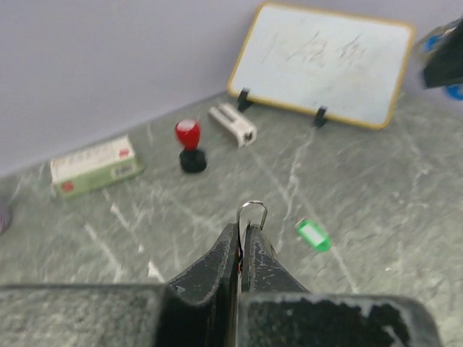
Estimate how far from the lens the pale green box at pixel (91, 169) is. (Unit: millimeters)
431 mm
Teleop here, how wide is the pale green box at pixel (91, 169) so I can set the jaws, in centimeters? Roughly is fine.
6 cm
